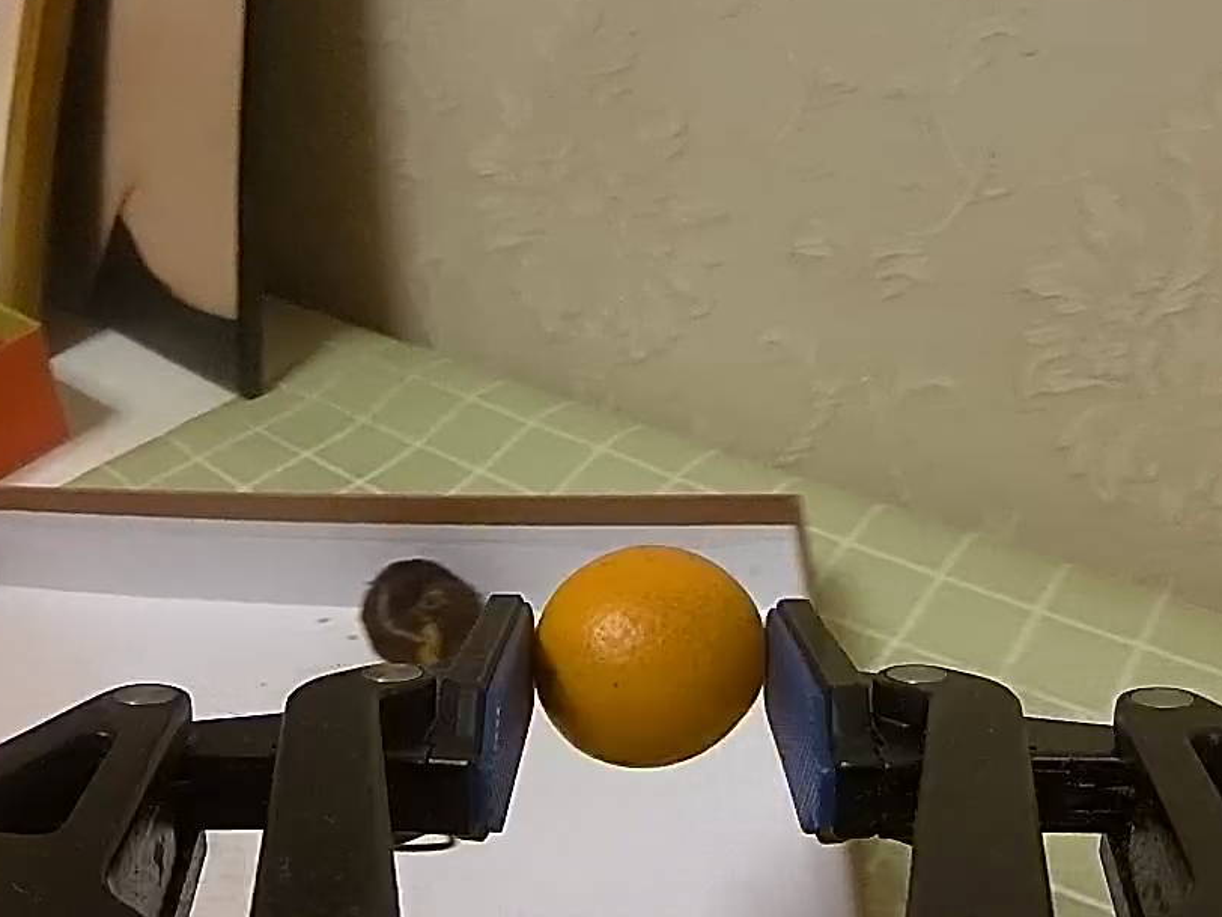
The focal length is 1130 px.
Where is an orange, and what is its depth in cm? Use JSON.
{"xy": [649, 643], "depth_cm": 13.1}
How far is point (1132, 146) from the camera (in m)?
0.343
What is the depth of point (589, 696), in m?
0.132
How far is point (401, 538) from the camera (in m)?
0.365
